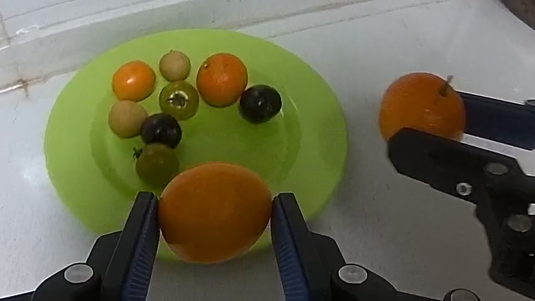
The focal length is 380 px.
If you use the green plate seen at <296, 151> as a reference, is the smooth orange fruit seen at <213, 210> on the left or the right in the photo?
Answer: left
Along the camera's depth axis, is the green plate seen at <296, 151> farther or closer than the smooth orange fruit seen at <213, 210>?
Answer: farther
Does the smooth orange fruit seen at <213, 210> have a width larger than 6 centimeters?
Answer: No
